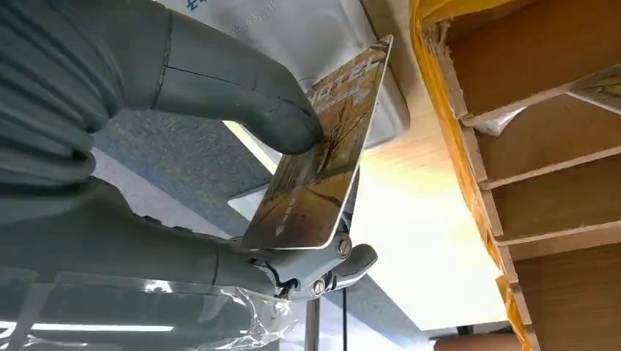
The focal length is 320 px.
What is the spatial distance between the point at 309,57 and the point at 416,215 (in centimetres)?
19.2

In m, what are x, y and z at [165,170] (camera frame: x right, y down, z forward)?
(-0.656, -0.032, 1.428)

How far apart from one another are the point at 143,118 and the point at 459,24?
1.280 meters

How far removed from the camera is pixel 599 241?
6.44 inches

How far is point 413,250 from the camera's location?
335 millimetres

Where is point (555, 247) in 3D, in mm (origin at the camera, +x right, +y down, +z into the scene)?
(133, 38, 171)

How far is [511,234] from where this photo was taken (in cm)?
12.1

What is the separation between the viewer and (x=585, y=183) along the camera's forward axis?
0.120 m

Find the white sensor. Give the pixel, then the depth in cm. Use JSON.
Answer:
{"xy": [307, 44], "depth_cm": 14.5}

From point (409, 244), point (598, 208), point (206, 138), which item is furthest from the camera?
point (206, 138)

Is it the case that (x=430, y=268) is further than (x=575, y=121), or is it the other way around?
(x=430, y=268)

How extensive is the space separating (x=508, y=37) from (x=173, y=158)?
1.412 metres

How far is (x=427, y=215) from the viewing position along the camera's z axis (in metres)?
0.287

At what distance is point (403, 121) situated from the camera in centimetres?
17.2

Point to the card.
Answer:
(323, 146)

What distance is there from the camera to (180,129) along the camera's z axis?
1236 mm

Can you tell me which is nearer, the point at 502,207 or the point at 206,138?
the point at 502,207

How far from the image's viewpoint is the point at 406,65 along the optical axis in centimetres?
18.1

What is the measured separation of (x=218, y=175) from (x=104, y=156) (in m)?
0.484
